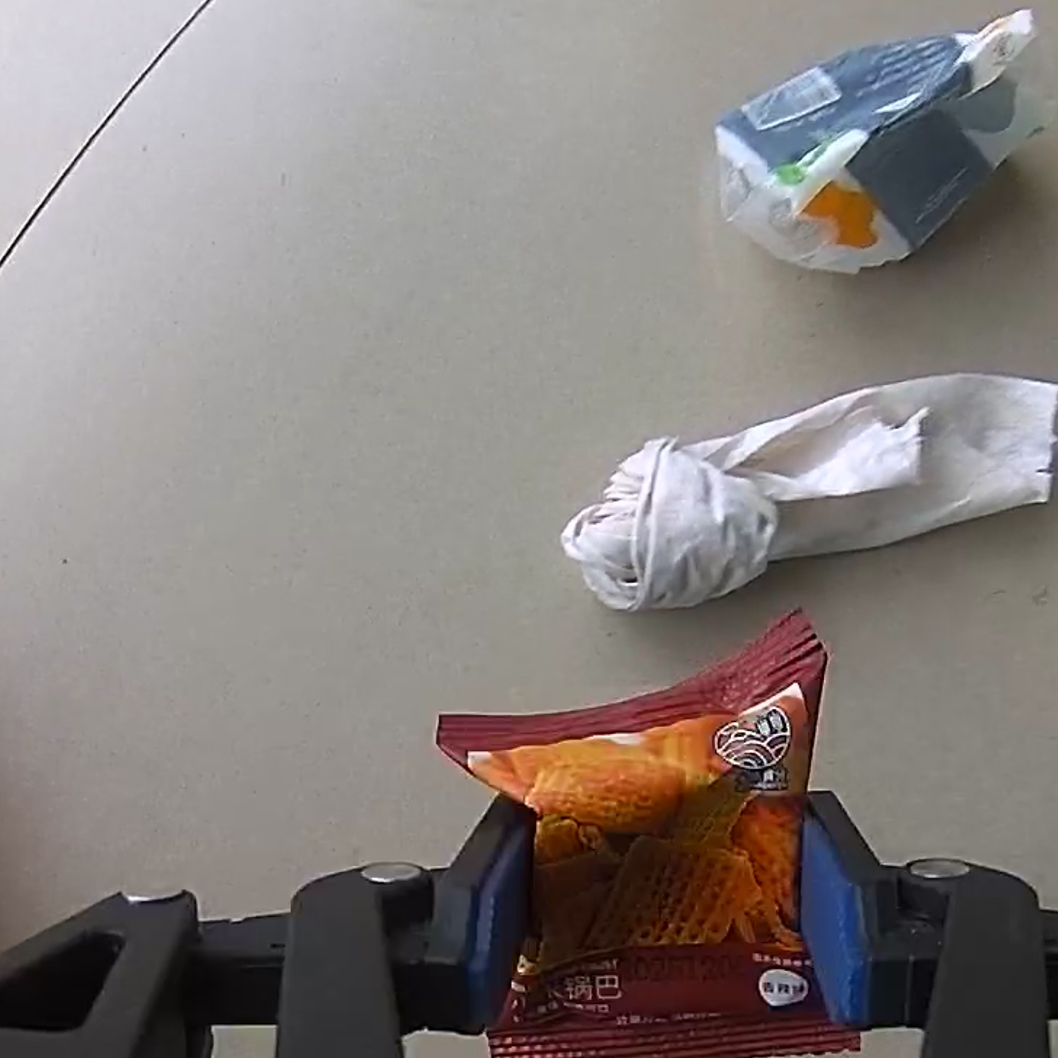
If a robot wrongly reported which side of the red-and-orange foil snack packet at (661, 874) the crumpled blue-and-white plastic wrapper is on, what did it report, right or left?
Left
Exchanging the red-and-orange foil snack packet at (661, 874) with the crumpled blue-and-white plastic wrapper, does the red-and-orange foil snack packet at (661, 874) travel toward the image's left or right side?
Right
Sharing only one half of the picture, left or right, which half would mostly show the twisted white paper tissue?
Right
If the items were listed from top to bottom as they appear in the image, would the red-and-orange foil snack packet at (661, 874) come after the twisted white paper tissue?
Yes
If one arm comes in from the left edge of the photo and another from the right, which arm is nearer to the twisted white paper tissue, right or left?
Right
